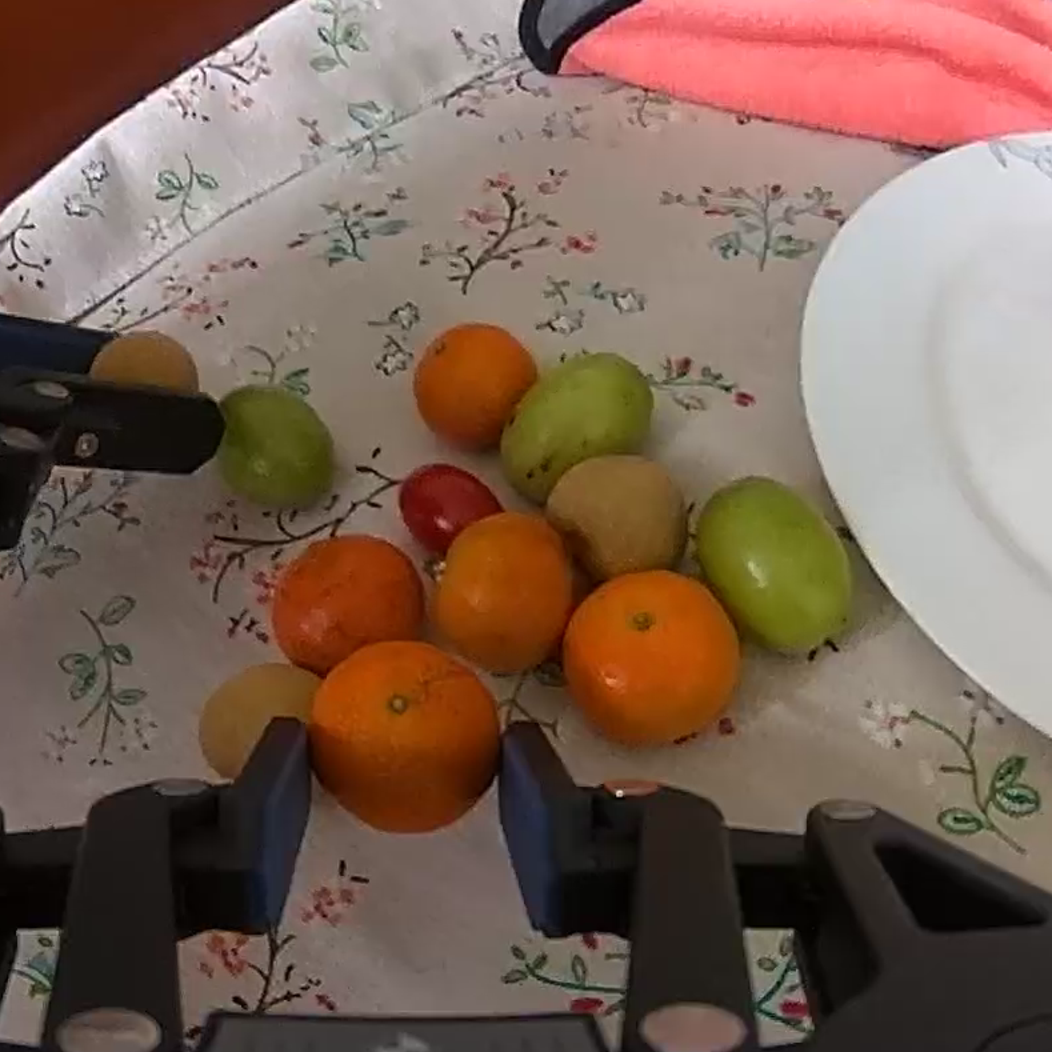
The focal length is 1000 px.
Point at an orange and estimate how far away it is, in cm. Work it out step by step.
Pixel: (400, 723)
Opposite edges: (404, 642), (404, 831)
Span in the image = 831 − 642 = 189 px
Real span ≈ 2.8 cm
Distance = focal length × real span / span in the image = 1000 × 2.8 / 189 = 14.8 cm
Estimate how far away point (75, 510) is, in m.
0.267
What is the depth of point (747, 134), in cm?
29.6
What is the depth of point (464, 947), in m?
0.169
